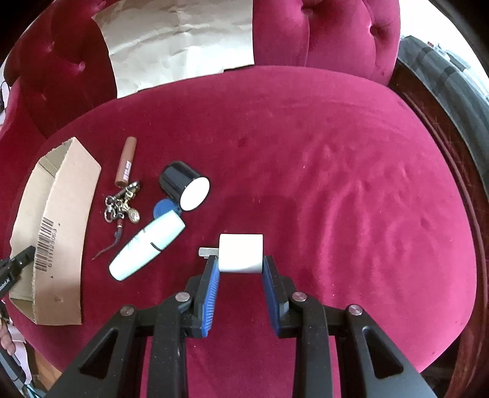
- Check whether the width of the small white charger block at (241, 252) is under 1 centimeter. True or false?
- false
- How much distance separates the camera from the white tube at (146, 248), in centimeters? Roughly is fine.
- 14 centimeters
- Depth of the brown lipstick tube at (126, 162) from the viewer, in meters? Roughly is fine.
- 0.19 meters
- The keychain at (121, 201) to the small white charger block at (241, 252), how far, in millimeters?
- 151 millimeters
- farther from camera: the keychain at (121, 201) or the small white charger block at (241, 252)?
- the keychain
